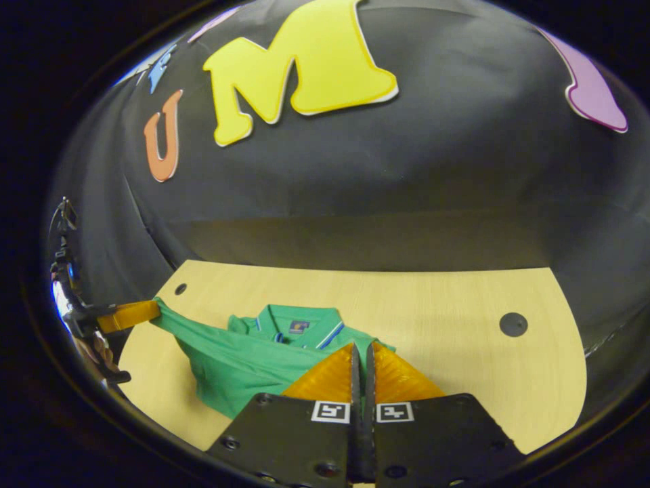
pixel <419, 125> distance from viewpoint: 202 millimetres
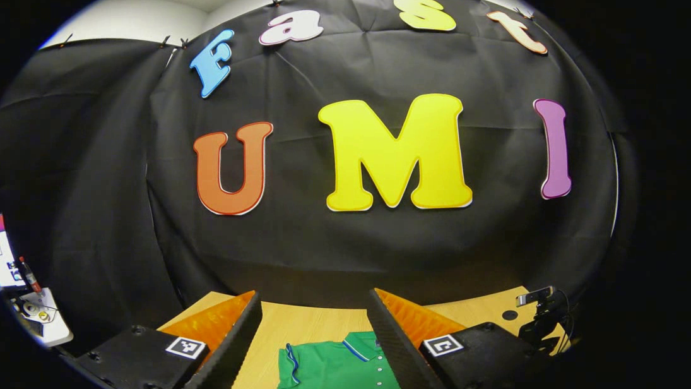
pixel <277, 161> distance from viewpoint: 439 millimetres
